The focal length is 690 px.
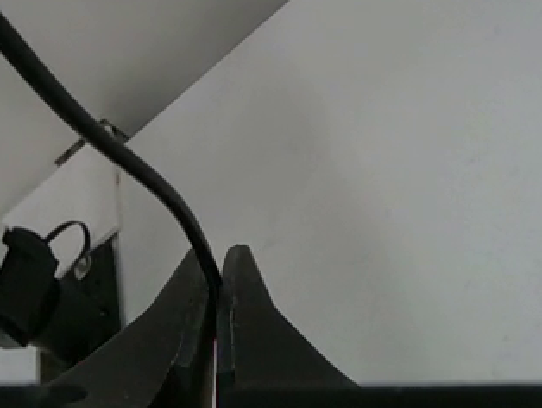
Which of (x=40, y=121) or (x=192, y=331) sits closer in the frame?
(x=192, y=331)

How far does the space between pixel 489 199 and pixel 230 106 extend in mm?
325

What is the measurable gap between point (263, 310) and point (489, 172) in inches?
15.00

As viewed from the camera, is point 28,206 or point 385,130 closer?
point 385,130

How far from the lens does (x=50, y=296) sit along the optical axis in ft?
1.921

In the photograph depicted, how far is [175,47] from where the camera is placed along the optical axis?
82.0cm

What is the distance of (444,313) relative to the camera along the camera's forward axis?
424 mm

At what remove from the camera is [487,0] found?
537mm

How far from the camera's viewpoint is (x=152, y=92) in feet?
2.803

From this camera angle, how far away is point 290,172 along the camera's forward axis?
1.918ft

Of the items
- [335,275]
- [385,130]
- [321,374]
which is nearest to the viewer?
[321,374]

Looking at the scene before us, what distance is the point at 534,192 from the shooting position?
42.7 centimetres

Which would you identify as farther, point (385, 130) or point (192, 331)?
point (385, 130)

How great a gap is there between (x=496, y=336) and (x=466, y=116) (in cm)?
16.8

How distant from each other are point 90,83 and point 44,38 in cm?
8.0

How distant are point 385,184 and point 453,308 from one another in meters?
0.119

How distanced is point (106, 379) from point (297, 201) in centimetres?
48.3

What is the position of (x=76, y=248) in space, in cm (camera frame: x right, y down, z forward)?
(-21.1, 4.7, 73.6)

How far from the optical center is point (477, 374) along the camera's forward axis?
0.392 meters

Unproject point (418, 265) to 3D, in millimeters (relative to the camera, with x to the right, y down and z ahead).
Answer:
(96, 40, 454)

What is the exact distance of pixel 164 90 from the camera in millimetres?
857

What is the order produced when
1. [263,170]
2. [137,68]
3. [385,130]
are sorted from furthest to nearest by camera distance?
[137,68] > [263,170] > [385,130]

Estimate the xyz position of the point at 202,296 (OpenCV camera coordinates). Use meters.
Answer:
(-0.011, 0.015, 0.111)
